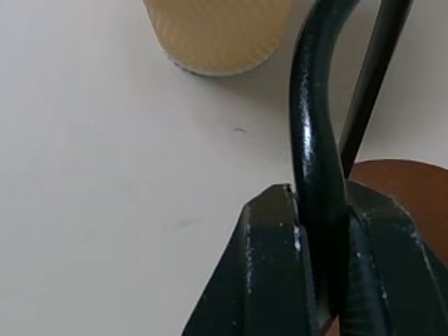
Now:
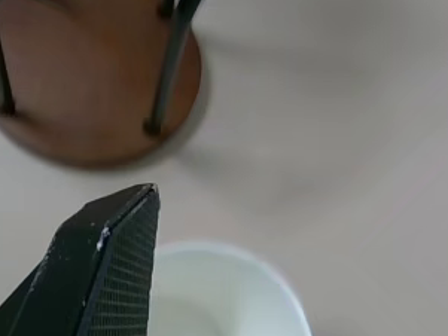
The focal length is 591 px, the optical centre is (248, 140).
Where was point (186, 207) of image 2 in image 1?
out of view
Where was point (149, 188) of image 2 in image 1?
on the gripper
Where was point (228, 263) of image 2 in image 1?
out of view
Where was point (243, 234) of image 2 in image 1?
out of view
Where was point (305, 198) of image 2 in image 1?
out of view
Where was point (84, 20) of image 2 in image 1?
hidden
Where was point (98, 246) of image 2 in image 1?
on the gripper
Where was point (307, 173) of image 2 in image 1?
out of view
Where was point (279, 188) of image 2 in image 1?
out of view
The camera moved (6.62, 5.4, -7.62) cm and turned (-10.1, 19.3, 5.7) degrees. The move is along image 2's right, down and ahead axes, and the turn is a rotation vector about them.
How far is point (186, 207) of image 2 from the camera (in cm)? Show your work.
In image 1: out of view, so can't triangulate
Depth ~ 27.9 cm
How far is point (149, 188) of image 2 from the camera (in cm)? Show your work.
In image 1: it moves with the camera, so can't triangulate
Depth ~ 9.8 cm
